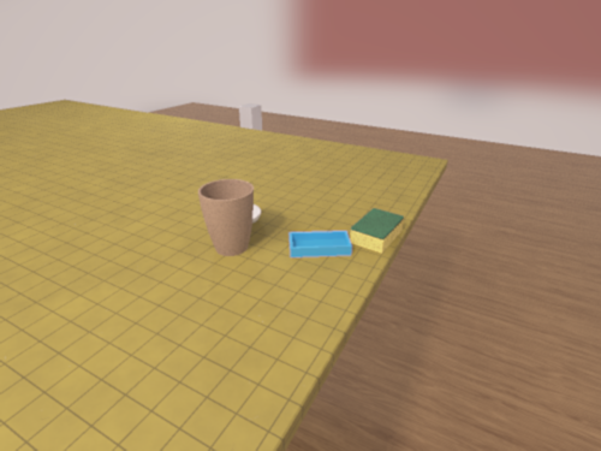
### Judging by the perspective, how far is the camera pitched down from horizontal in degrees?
29

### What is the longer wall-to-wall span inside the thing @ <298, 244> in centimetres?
10

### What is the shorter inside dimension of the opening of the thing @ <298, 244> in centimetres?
5

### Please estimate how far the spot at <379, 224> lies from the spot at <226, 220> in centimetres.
28

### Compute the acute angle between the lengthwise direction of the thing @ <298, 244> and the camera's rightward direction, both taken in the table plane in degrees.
4

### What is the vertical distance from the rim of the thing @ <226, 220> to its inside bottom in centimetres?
11

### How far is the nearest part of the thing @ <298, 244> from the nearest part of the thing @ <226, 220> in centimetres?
7

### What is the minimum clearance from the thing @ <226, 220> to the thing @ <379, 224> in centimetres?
18

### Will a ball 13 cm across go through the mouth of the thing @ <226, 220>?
No

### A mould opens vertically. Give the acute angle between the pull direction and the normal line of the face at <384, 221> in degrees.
0

